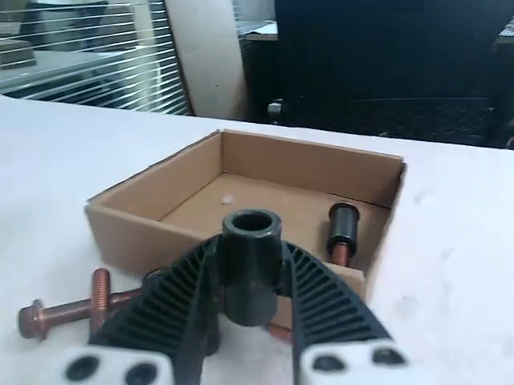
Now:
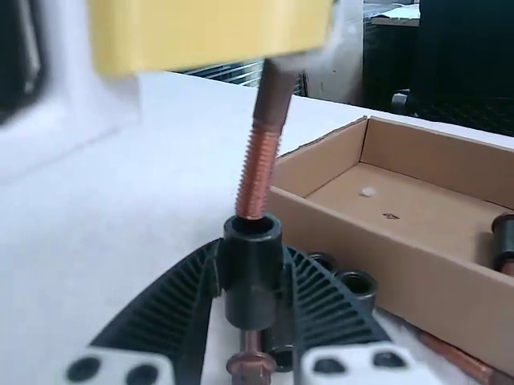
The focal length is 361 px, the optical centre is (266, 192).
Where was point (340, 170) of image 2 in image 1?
[202, 183]
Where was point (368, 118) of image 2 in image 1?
[221, 131]
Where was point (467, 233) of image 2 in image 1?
[312, 225]
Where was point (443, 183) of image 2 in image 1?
[294, 183]
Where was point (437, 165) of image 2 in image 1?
[286, 168]
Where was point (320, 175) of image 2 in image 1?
[180, 190]
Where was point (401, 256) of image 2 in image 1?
hidden
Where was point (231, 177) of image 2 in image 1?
hidden
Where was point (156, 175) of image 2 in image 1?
[3, 214]
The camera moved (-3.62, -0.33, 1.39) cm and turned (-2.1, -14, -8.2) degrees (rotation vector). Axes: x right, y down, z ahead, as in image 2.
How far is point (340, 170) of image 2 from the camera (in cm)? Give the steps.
Match in image 1: (202, 183)
Lens distortion: small
Without the rotation = (202, 183) rotated by (2.1, 14, 8.2) degrees = (293, 167)
Parallax in x = 293 − 340 = -47 px
Pixels from centre = 293 − 266 = 27 px
Depth = (focal length × move right − pixels from centre × move ahead) ÷ parallax = (361 × (-3.62) − 27 × 1.39) ÷ (-47) = (-1306.82 − 37.53) ÷ (-47) = -1344.35 ÷ (-47) = 28.6 cm
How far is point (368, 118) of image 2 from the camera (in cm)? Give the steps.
Match in image 1: (221, 131)
Lens distortion: small
Without the rotation = (221, 131) rotated by (2.1, 14, 8.2) degrees = (320, 118)
Parallax in x = 320 − 368 = -48 px
Pixels from centre = 320 − 266 = 54 px
Depth = (focal length × move right − pixels from centre × move ahead) ÷ parallax = (361 × (-3.62) − 54 × 1.39) ÷ (-48) = (-1306.82 − 75.06) ÷ (-48) = -1381.88 ÷ (-48) = 28.8 cm
